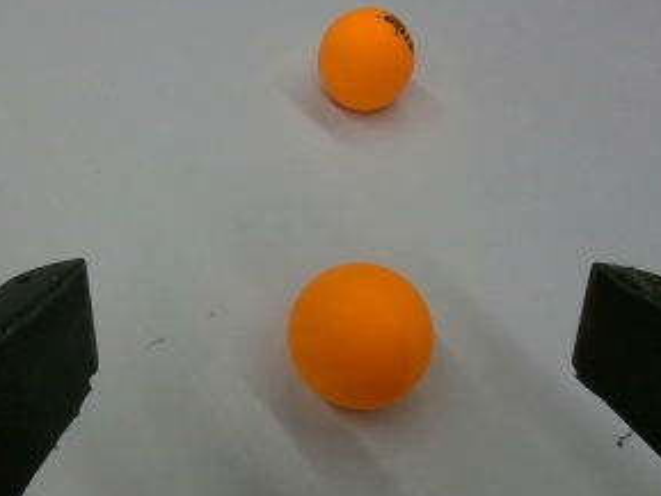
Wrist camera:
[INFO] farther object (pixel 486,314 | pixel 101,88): pixel 101,88
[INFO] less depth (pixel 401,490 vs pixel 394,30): pixel 401,490
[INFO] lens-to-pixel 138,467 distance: 12.9 cm
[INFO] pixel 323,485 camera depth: 13.4 cm
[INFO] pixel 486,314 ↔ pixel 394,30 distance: 11.0 cm
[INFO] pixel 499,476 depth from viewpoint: 14.2 cm
